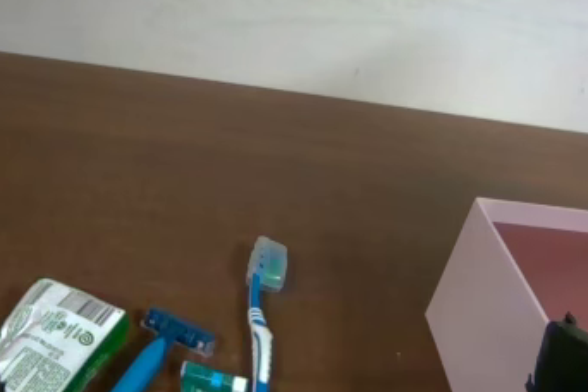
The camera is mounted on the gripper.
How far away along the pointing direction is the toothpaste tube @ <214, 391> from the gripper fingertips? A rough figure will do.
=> roughly 5 in
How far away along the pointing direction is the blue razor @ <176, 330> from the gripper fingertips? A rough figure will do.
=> roughly 6 in
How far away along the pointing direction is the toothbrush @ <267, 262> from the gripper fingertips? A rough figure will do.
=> roughly 9 in
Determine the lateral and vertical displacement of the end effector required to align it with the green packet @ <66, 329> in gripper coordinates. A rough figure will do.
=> 4 in left, then 5 in down
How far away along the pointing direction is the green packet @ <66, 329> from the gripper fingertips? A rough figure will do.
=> roughly 5 in
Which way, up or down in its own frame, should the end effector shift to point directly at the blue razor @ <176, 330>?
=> down
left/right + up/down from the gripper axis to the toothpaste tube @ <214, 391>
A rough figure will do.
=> 1 in left, then 6 in down
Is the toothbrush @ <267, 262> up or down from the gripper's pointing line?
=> down
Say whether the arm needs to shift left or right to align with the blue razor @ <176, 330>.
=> left
